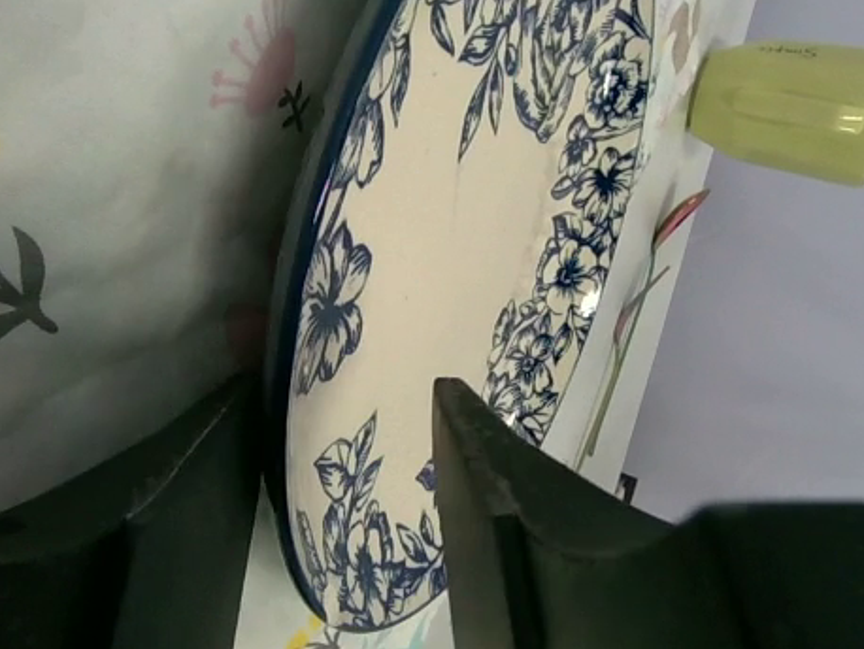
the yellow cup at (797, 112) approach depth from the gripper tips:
0.29 meters
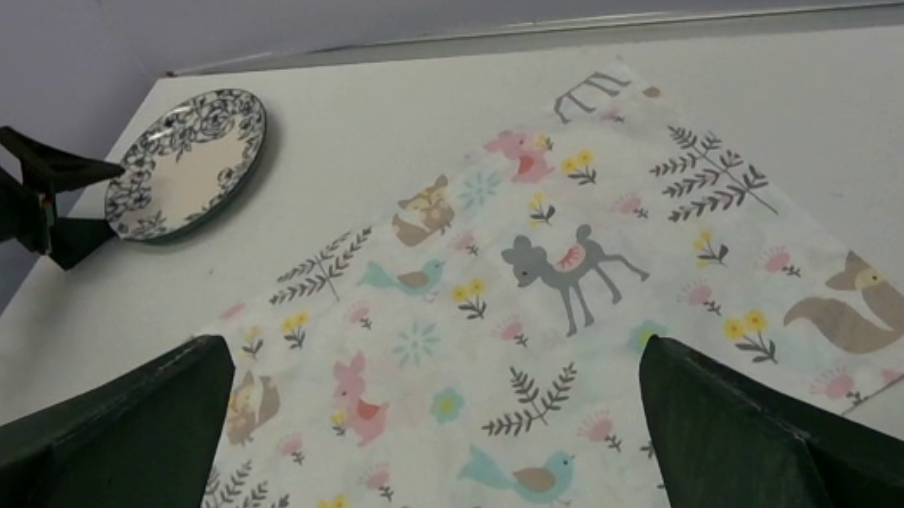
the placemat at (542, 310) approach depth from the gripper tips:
0.22 meters
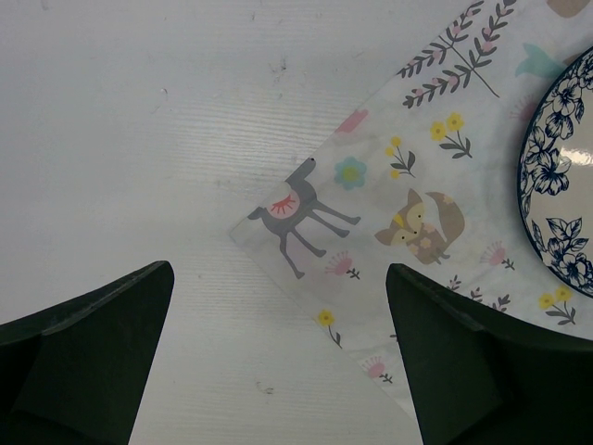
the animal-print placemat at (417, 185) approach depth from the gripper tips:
0.13 meters
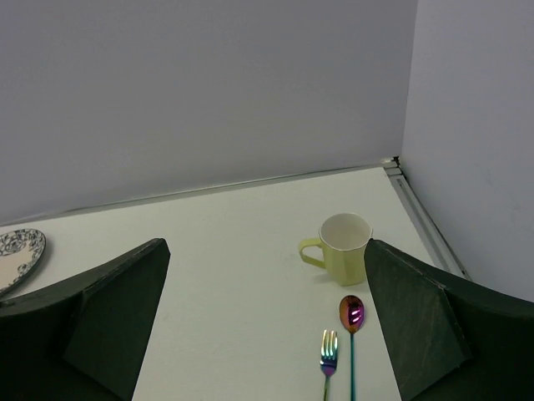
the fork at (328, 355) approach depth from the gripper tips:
0.06 meters
